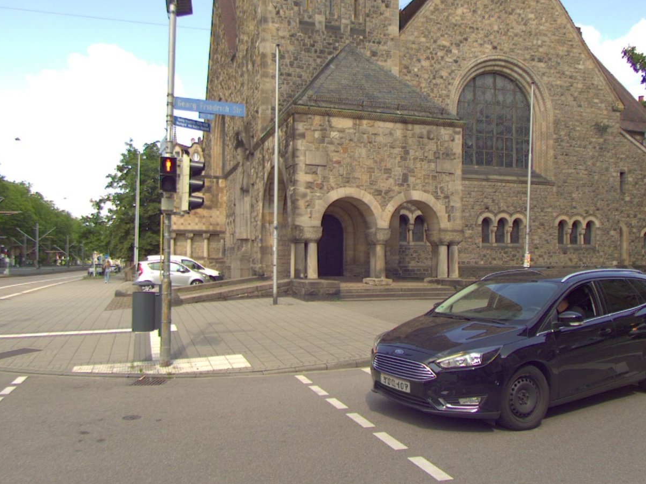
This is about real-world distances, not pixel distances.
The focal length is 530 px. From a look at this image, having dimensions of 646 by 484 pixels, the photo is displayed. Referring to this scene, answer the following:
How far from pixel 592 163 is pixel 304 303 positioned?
24042 millimetres

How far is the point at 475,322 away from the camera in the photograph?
18.0 feet

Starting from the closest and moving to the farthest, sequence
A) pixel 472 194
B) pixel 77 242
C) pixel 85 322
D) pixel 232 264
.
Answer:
pixel 85 322, pixel 232 264, pixel 472 194, pixel 77 242

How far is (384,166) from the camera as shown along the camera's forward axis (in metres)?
20.3

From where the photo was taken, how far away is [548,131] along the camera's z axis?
32082mm

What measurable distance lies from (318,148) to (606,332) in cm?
1460

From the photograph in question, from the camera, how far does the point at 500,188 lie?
100 ft

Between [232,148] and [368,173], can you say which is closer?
[368,173]

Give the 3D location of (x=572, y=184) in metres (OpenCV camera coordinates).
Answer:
(14.73, -3.26, 32.29)

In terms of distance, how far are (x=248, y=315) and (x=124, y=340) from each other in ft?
13.0

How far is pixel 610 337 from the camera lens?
226 inches

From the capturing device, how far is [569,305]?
6.38m

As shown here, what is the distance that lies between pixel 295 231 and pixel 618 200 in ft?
78.5

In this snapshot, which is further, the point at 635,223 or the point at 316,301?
the point at 635,223

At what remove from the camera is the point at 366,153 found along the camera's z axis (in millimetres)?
20058

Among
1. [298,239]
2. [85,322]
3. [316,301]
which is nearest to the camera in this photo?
[85,322]

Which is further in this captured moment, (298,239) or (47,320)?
(298,239)

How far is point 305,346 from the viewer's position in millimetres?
9503

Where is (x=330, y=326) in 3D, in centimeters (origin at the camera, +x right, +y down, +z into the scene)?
(15, 180, 1177)

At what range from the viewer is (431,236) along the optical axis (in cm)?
2172

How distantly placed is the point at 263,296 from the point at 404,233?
12415 mm

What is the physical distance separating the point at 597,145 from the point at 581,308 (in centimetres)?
3060

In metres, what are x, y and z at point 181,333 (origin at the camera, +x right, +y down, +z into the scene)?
(-3.01, 1.86, 11.06)
